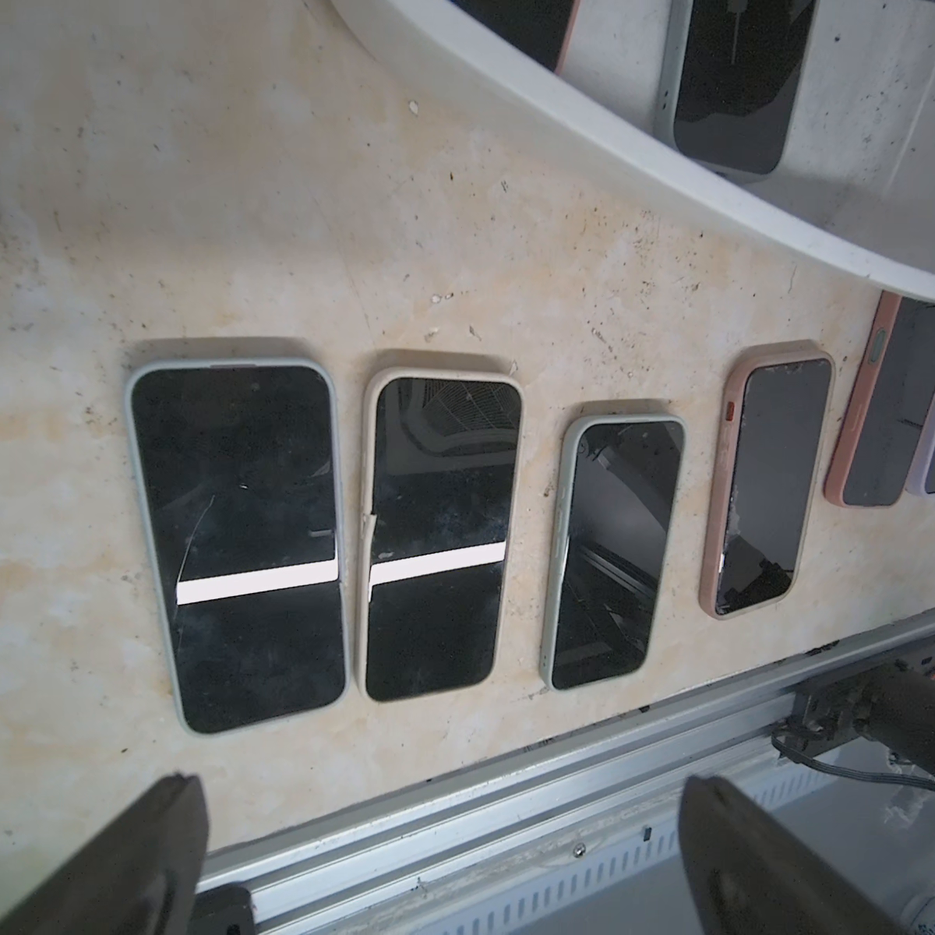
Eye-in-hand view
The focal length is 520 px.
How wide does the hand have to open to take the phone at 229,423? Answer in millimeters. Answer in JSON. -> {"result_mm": 73}
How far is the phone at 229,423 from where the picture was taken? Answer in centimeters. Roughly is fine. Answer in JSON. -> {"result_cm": 19}
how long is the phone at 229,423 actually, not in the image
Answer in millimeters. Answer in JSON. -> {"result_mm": 146}
